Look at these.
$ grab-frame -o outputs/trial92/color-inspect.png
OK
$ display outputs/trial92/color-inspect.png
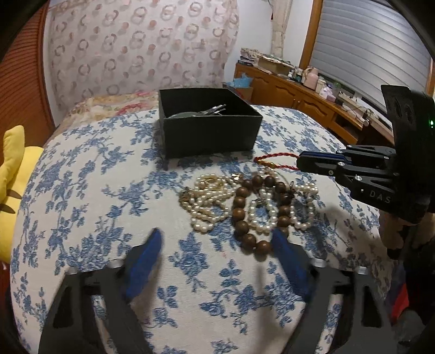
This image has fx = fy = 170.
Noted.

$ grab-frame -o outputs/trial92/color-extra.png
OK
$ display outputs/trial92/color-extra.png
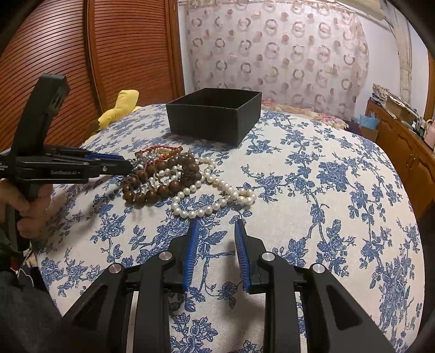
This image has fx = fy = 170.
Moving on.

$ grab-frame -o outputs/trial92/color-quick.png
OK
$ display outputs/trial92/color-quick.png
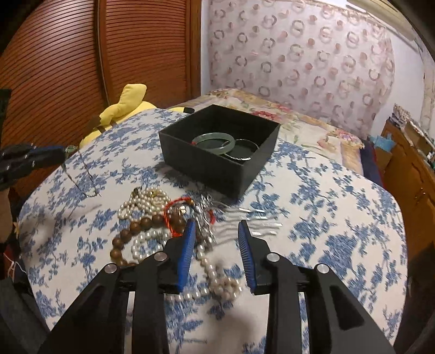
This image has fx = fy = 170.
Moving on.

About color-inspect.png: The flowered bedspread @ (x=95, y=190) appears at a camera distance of 6.1 inches.
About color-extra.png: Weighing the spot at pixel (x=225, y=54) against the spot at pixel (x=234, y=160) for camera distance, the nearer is the spot at pixel (x=234, y=160).
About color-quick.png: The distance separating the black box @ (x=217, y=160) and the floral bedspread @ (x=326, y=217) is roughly 6.2 inches.
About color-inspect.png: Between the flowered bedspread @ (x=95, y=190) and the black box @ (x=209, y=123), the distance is 6.1 inches.
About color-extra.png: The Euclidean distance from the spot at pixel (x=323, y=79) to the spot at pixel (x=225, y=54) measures 48.6 inches.
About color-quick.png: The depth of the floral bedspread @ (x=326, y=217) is 7.2 inches.
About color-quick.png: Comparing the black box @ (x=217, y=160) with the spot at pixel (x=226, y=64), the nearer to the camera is the black box @ (x=217, y=160).
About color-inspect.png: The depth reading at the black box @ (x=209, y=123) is 7.3 inches.
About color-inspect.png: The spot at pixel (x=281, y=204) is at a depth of 6.9 inches.
